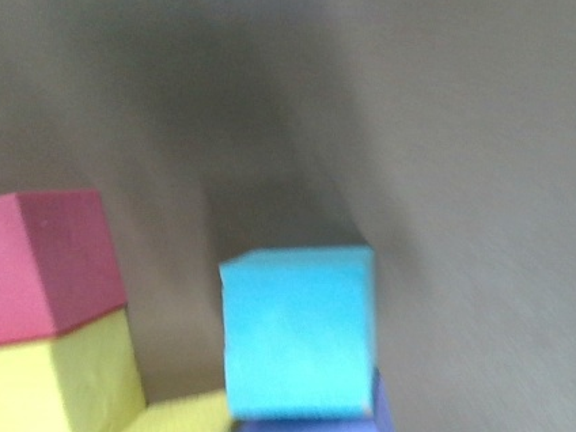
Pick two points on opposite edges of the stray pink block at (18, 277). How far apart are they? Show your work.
Real span ~ 5.7 cm
Edges: (4, 196), (29, 339)
Span in pixels = sqrt((29 - 4)**2 + (339 - 196)**2) = 145 px
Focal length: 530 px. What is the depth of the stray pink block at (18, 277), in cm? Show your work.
Distance = focal length * real span / span in pixels = 530 * 5.7 / 145 = 20.8 cm
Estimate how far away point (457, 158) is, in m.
0.249
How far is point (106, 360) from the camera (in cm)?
24.4
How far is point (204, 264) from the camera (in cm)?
26.4
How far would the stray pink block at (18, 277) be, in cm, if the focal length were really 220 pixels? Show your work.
Distance = focal length * real span / span in pixels = 220 * 5.7 / 145 = 8.6 cm
